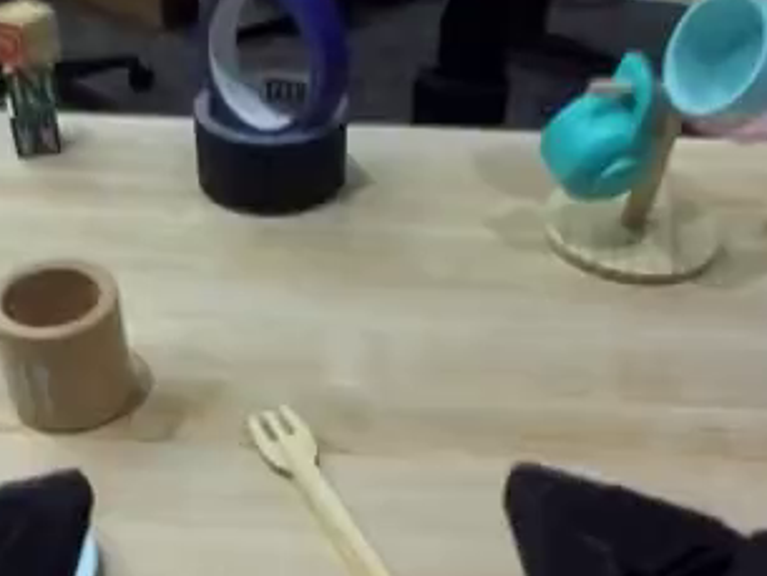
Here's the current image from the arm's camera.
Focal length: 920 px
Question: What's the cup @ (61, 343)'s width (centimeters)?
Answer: 5.4

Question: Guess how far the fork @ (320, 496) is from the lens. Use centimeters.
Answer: 39.3

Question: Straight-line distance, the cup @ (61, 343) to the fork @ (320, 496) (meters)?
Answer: 0.127

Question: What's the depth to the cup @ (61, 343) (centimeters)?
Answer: 38.9

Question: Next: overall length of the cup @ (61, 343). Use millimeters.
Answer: 78

